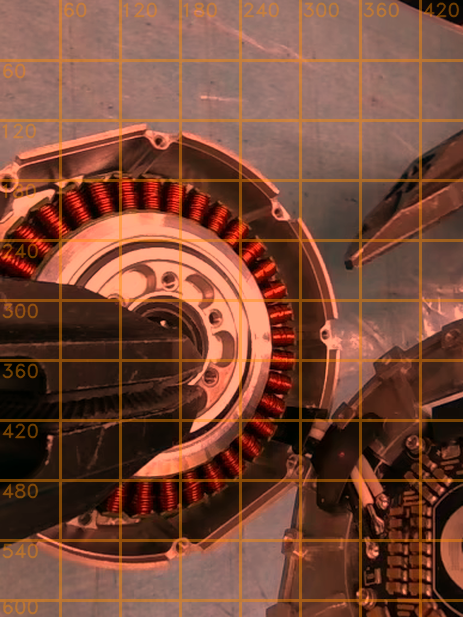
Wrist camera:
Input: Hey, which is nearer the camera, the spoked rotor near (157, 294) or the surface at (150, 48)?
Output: spoked rotor near (157, 294)
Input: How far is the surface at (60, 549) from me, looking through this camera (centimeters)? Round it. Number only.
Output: 9
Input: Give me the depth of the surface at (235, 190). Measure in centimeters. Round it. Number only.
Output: 12
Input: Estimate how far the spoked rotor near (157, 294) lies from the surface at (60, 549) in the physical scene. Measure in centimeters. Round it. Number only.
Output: 6
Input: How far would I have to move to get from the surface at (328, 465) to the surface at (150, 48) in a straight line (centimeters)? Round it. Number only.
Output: 13
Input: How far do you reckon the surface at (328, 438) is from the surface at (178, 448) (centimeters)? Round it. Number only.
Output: 3
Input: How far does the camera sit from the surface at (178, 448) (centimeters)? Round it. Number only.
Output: 11
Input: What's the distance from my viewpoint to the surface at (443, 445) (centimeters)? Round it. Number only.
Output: 9
